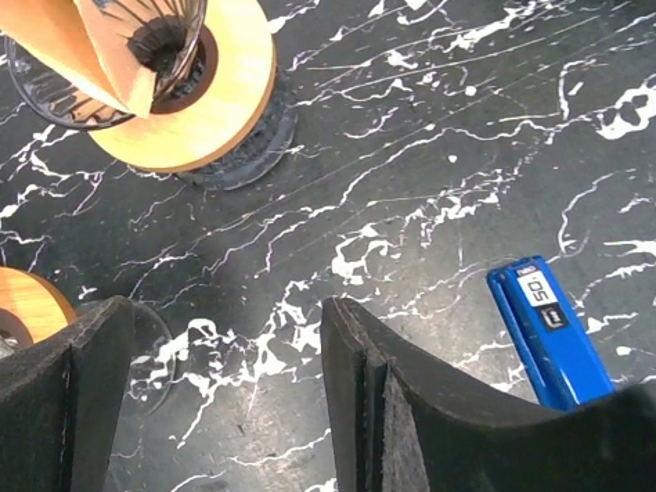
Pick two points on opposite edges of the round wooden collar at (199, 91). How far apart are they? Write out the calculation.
Physical size ≈ 10.9 cm
Edge pixels: (143, 168), (261, 7)
Size in the image = √((261 − 143)² + (168 − 7)²) = 200 px
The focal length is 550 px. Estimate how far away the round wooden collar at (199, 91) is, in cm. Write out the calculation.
Depth = focal length × physical size ÷ size in the image = 550 × 10.9 ÷ 200 = 30.0 cm
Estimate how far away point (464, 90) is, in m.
0.369
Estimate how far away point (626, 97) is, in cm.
34.4
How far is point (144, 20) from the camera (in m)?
0.303
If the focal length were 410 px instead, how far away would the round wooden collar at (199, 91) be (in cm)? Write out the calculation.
Depth = focal length × physical size ÷ size in the image = 410 × 10.9 ÷ 200 = 22.3 cm
